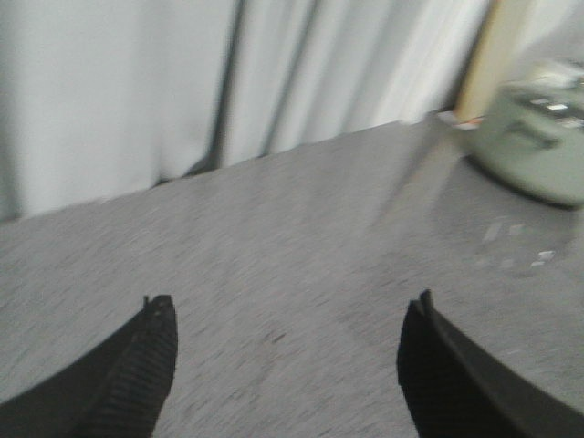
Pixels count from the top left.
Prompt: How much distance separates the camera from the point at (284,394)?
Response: 31.1cm

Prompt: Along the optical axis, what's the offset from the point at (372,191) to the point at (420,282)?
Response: -15.2cm

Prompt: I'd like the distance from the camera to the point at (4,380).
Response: 26.3cm

